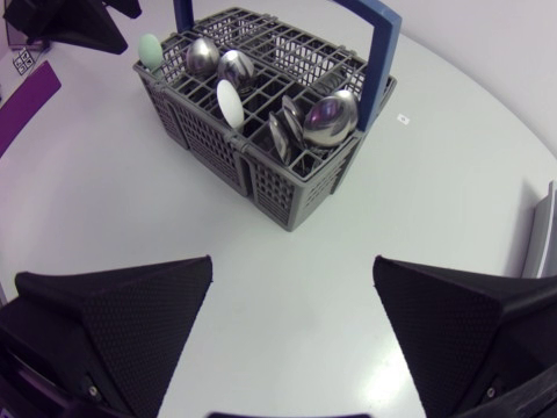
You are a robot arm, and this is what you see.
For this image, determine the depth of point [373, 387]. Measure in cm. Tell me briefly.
Point [373, 387] lies at roughly 21.4 cm from the camera.

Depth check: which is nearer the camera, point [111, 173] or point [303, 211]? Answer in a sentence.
Between point [111, 173] and point [303, 211], the one closer to the camera is point [303, 211].

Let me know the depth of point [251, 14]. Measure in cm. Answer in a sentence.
The distance from the camera to point [251, 14] comes out to 23.9 cm.

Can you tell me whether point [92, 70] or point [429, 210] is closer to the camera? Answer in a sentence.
Of point [92, 70] and point [429, 210], nearest the camera position is point [429, 210].

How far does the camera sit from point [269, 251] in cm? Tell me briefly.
Measured from the camera, point [269, 251] is 26.6 cm away.

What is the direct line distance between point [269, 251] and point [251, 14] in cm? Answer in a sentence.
The real-world distance between point [269, 251] and point [251, 14] is approximately 26.5 cm.

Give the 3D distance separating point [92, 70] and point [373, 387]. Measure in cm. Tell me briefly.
distance from point [92, 70] to point [373, 387] is roughly 68.2 cm

